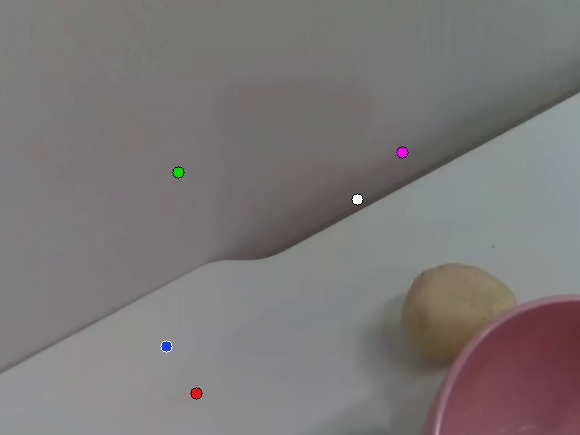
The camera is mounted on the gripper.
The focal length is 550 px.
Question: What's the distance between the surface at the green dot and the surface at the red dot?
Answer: Approximately 14.3 cm.

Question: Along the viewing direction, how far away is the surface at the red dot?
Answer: It's roughly 35.9 cm from the lens.

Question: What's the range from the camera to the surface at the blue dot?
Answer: Estimated at 38.6 cm.

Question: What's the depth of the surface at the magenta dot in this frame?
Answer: 41.8 cm from the camera.

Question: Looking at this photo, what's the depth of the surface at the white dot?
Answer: Maybe 43.3 cm.

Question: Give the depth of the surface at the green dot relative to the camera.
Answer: Approximately 34.4 cm.

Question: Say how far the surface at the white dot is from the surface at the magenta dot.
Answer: Best guess: 5.0 cm.

